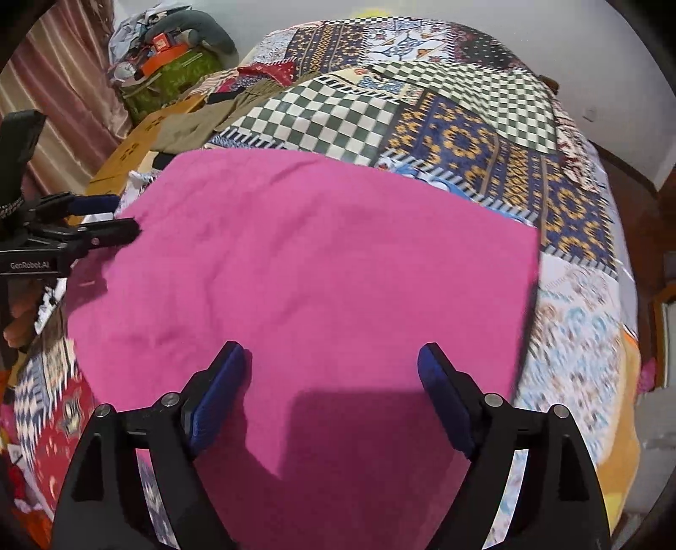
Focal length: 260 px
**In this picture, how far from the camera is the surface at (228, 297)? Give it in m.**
0.13 m

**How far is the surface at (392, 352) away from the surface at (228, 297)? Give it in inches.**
3 in

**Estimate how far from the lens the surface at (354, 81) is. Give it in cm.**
24 cm

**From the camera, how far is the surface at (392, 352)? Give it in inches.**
5 in

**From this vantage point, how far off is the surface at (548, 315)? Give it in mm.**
146 mm

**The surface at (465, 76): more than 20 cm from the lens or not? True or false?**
true

